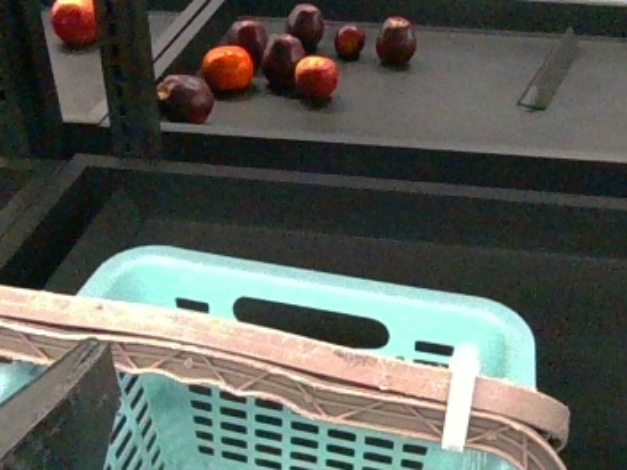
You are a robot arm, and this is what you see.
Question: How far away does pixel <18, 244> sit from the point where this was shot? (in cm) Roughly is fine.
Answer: 73

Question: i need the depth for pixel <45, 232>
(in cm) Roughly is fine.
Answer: 77

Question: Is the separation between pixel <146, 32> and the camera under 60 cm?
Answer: no

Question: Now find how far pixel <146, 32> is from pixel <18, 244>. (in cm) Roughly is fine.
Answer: 28

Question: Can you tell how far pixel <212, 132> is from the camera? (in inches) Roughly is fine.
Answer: 37

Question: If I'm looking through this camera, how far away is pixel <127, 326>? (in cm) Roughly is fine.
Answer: 28

